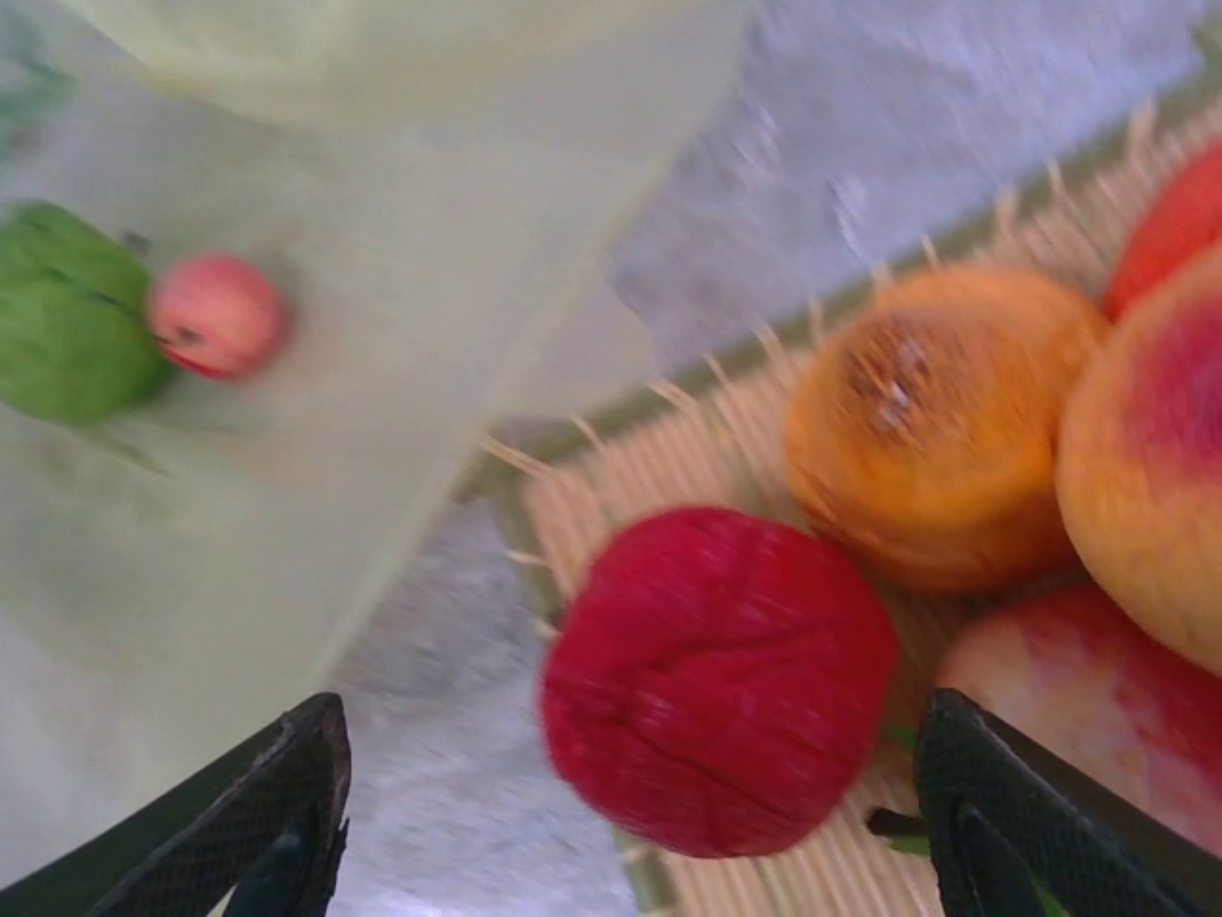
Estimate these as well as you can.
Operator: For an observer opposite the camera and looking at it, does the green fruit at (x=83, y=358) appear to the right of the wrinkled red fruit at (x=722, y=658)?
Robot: yes
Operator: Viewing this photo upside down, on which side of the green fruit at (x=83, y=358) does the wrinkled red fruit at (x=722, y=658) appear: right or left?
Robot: left
